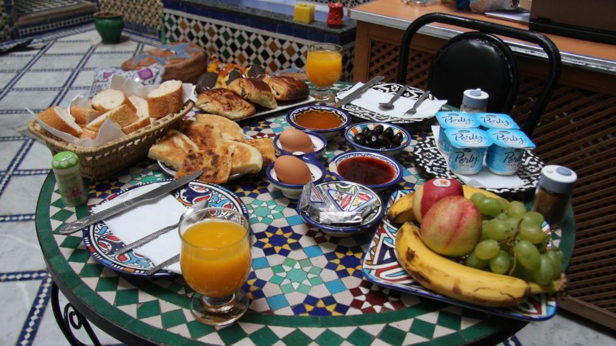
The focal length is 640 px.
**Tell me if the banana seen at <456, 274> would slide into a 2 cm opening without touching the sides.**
No.

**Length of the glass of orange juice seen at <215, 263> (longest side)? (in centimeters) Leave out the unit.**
12.8

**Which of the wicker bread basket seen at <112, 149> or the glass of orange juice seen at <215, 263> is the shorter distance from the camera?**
glass of orange juice

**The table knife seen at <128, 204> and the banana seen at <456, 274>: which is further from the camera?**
table knife

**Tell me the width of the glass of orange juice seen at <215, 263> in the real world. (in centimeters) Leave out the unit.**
7.6

